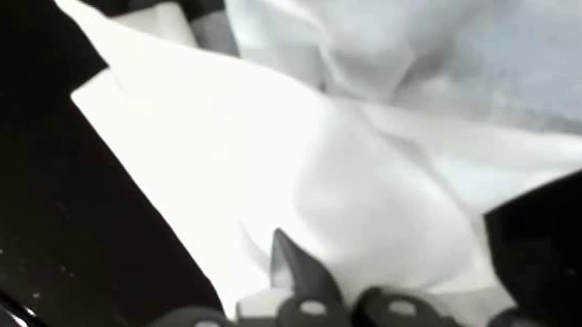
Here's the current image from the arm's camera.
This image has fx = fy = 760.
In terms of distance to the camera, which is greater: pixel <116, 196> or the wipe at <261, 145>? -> Pixel <116, 196> is deeper.
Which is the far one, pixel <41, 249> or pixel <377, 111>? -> Pixel <41, 249> is more distant.
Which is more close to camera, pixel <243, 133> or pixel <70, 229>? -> Pixel <243, 133>, it seems.
